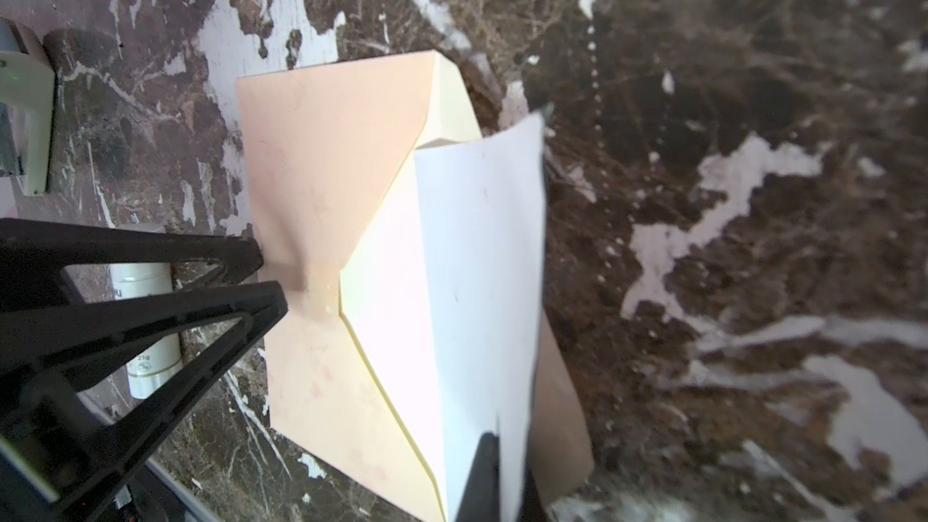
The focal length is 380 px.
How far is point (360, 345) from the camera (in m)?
0.15
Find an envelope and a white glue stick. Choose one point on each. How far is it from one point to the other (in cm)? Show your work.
Envelope: at (339, 122), depth ≈ 13.5 cm
White glue stick: at (153, 370), depth ≈ 22.3 cm
Offset across the image ≈ 19.1 cm
Depth offset = 22.3 − 13.5 = 8.8 cm
Distance = √(offset across the image² + depth offset²) = √(19.1² + 8.8²) = 21.0 cm
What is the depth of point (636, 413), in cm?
9.8
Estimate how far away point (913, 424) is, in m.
0.07
